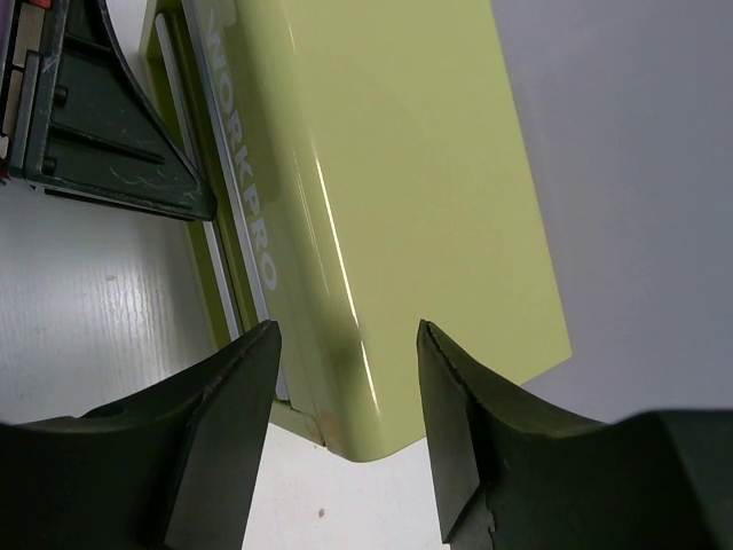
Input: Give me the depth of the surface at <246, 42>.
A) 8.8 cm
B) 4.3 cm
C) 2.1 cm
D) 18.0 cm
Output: D)
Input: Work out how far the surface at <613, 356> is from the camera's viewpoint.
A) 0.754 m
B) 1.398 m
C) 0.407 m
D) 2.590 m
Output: C)
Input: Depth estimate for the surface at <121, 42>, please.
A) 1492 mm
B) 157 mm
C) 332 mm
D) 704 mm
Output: C)
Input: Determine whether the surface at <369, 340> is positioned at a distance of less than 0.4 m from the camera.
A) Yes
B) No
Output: A)
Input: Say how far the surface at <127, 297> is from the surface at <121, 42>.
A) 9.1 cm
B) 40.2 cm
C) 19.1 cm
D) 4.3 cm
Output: C)
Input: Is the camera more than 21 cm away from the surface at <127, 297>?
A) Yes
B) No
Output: A)
